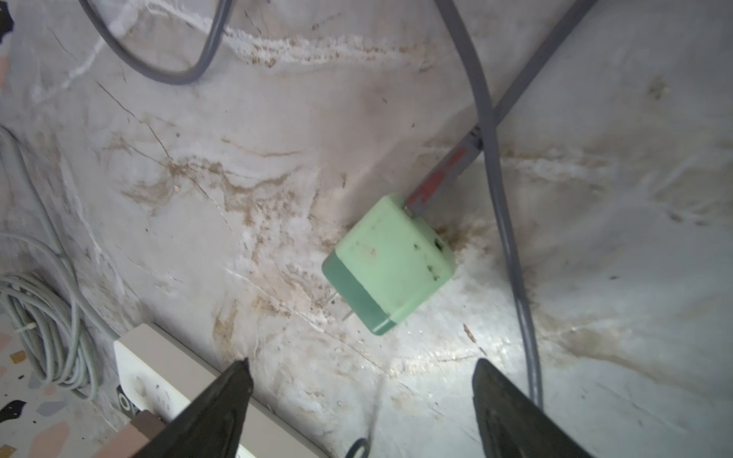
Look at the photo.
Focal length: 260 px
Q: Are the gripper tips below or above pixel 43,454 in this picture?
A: above
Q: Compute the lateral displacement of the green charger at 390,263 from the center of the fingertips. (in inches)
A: 0.4 inches right
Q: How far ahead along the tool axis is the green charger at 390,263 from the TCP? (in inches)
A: about 0.9 inches
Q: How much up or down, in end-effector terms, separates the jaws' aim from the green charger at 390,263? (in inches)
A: 1.2 inches up
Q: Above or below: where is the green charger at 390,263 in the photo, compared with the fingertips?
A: above
